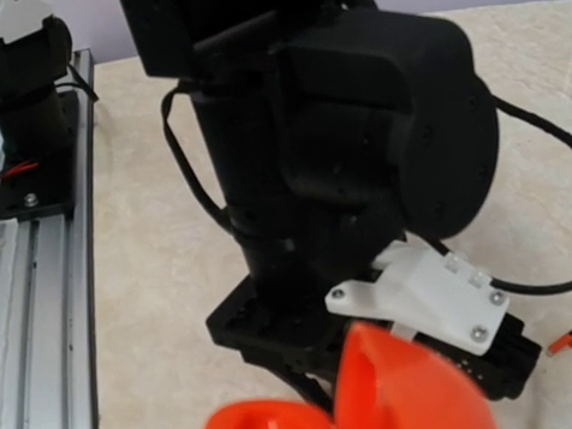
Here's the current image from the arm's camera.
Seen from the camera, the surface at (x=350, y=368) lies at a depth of 9.0 centimeters.
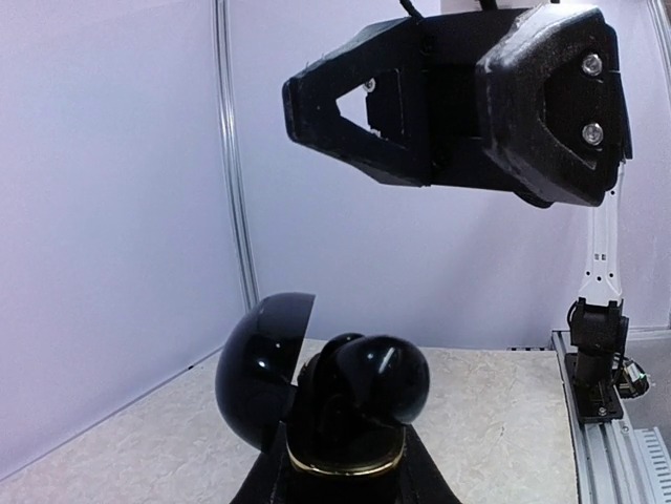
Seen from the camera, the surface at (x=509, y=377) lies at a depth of 55.2 centimeters.
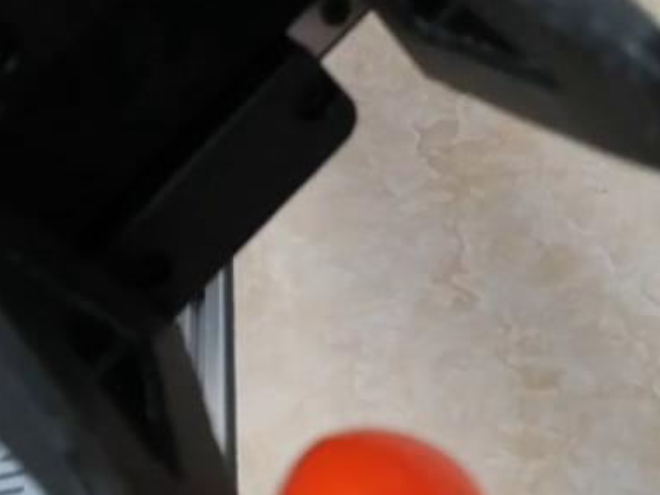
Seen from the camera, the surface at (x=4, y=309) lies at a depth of 8.7 centimeters.
